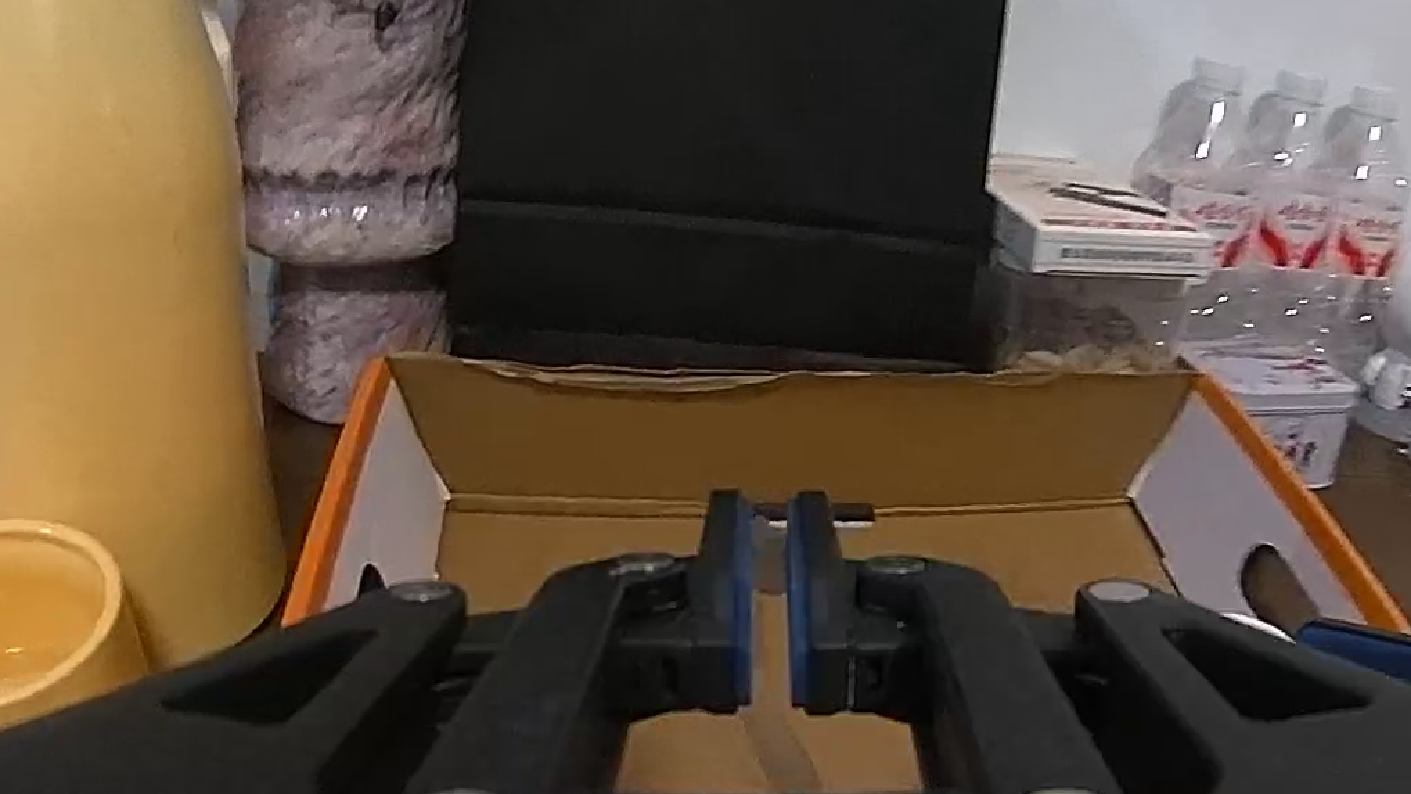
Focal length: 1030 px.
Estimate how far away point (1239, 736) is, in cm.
6.5
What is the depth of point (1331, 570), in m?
0.306
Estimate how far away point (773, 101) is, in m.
0.474
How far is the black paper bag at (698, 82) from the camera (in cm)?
48.2
